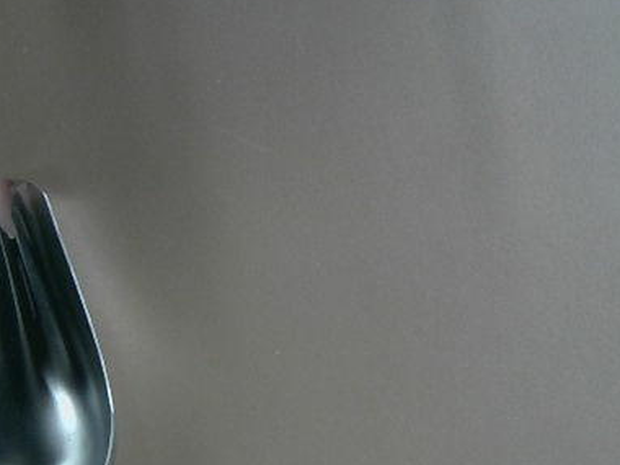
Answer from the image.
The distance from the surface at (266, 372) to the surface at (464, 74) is 14.7 cm.
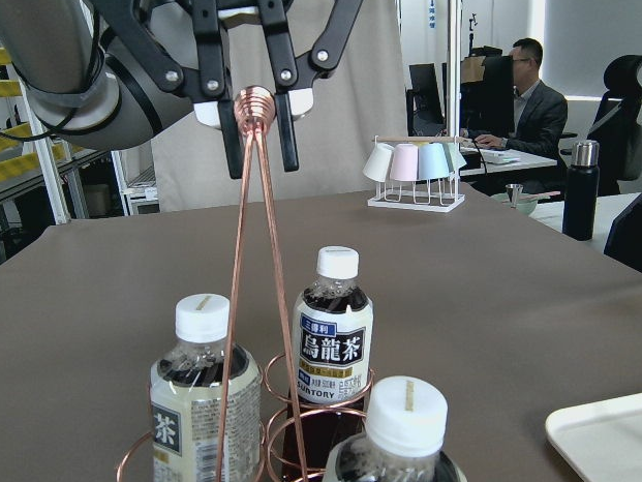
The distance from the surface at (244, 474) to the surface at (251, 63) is 180.5 cm.
